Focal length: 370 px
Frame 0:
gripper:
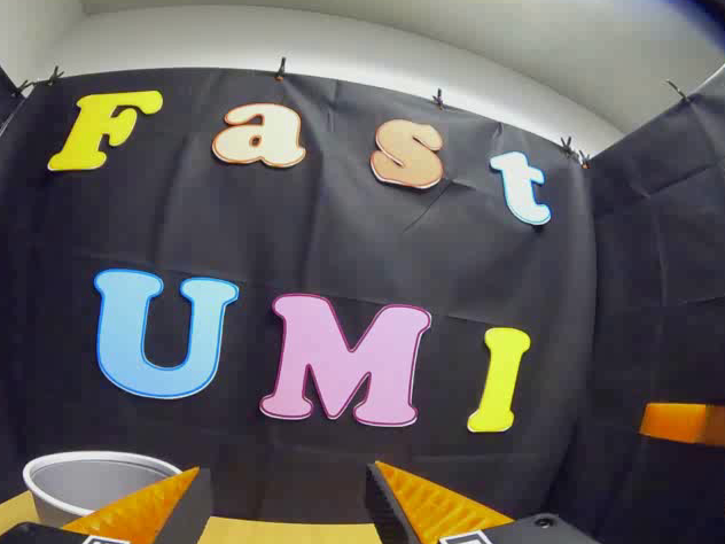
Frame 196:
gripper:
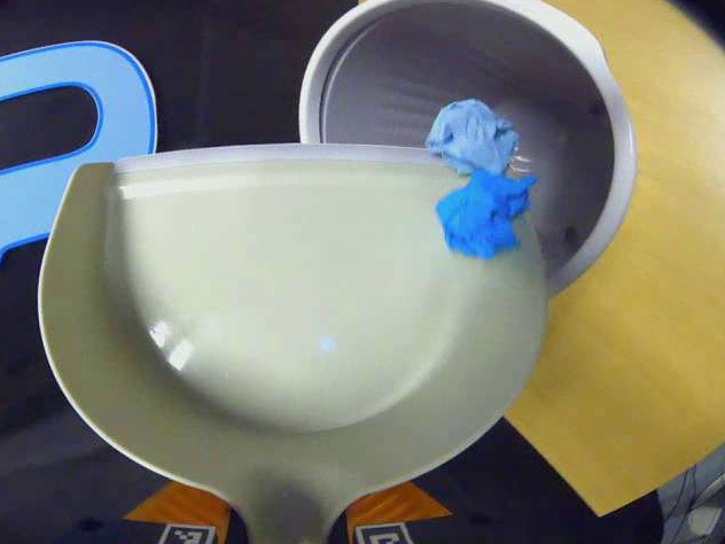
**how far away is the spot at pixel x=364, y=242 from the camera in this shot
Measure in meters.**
Approximately 0.16 m.

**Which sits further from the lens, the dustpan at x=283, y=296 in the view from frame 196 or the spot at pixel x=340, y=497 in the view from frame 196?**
The dustpan at x=283, y=296 in the view from frame 196.

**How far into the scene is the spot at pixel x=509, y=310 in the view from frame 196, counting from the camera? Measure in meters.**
Approximately 0.14 m.

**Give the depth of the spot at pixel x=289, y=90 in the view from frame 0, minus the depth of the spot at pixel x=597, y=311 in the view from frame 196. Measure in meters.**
0.46 m.

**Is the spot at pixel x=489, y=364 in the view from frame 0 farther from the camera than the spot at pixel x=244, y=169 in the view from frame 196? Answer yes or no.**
Yes.

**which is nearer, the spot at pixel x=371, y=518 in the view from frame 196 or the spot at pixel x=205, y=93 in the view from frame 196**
The spot at pixel x=371, y=518 in the view from frame 196.

